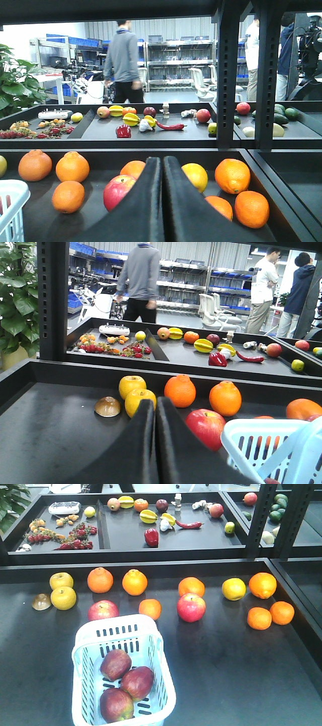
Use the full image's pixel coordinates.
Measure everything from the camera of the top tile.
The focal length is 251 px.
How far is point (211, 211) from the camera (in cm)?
7.6
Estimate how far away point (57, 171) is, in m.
0.740
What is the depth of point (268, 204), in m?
0.542
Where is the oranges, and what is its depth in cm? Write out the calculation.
Position in the image: (232, 176)
Opposite edges: (232, 159), (232, 194)
Span in the image = 194 - 159 = 35 px
True span ≈ 9.1 cm
Depth = focal length * true span / span in the image = 251 * 9.1 / 35 = 65.3 cm
